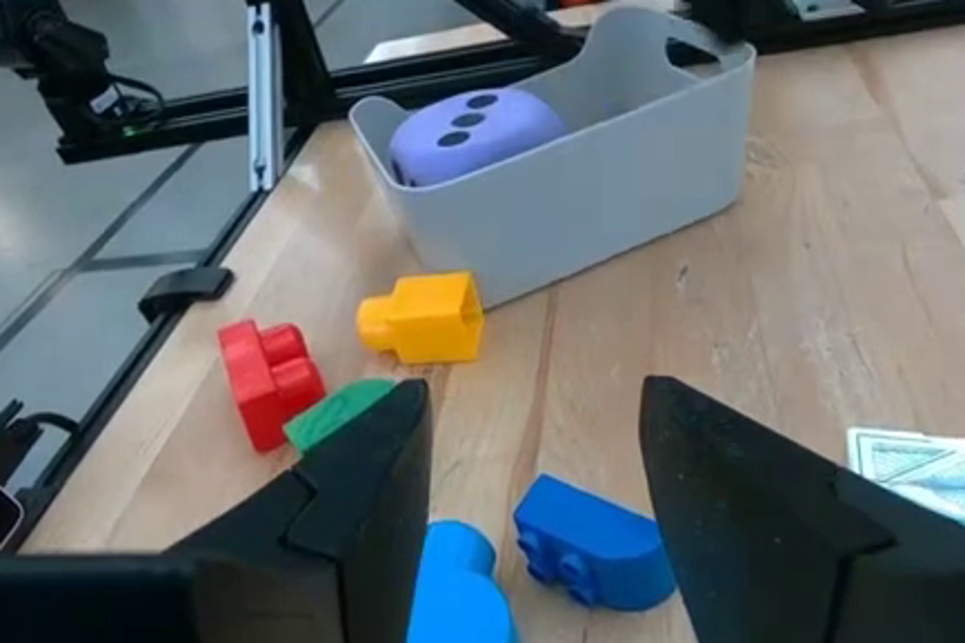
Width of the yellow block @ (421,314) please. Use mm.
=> 43 millimetres.
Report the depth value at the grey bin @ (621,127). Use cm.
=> 33 centimetres.
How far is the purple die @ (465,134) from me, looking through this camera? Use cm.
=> 35 centimetres.
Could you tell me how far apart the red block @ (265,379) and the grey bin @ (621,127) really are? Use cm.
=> 20 centimetres.
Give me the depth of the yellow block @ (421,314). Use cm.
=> 34 centimetres.
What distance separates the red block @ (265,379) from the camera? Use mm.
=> 322 millimetres.
